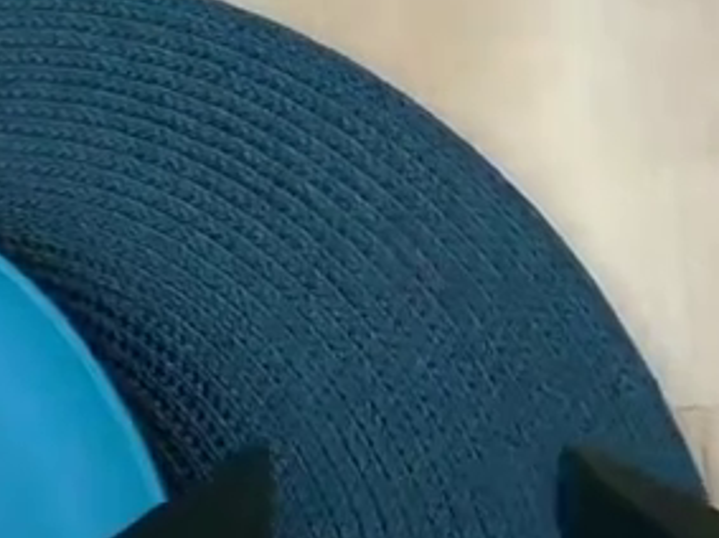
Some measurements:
How far off is point (87, 31) from whoever took this picture?
Answer: 0.221 metres
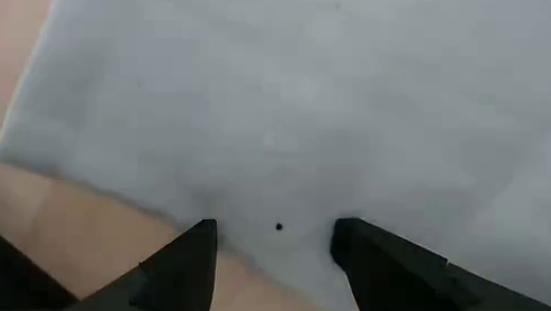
How far off is point (95, 100) from whoever took this picture?
Answer: 0.110 metres
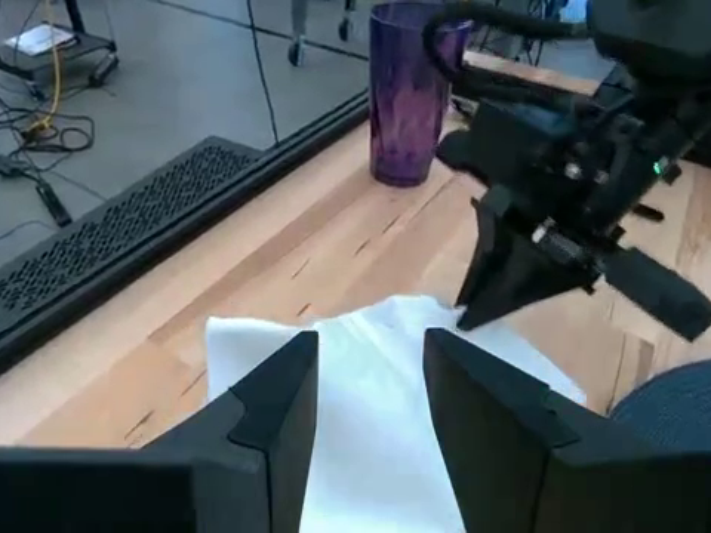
How far off is point (251, 282) from whoever took this picture?
Answer: 0.388 metres
